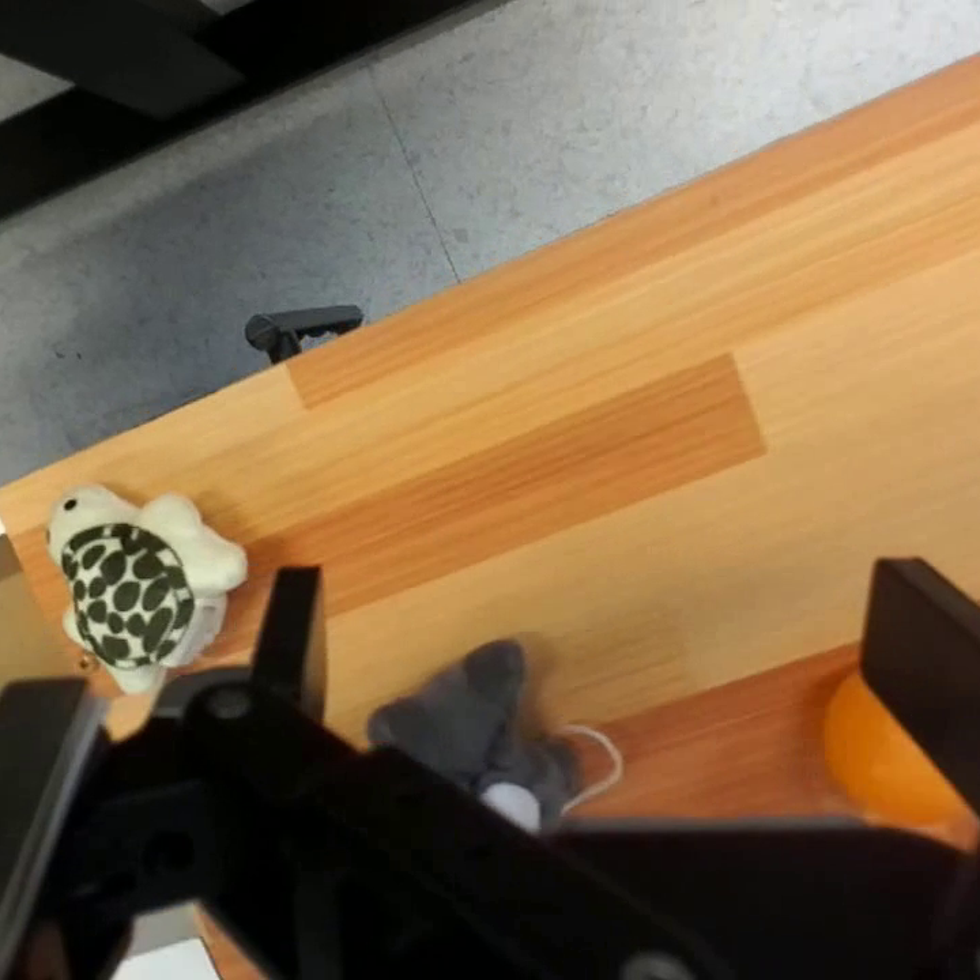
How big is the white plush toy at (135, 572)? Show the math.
True size: about 6.5 cm
Edge pixels: (61, 498), (208, 645)
Size in the image = sqrt((208 - 61)^2 + (645 - 498)^2) = 208 px
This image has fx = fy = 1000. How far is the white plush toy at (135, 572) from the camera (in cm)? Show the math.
Depth = focal length * true size / size in the image = 1000 * 6.5 / 208 = 31.2 cm
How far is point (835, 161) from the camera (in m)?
0.266
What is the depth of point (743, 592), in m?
0.291
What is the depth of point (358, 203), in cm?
83.4
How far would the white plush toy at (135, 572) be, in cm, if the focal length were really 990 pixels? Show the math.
Depth = focal length * true size / size in the image = 990 * 6.5 / 208 = 30.9 cm
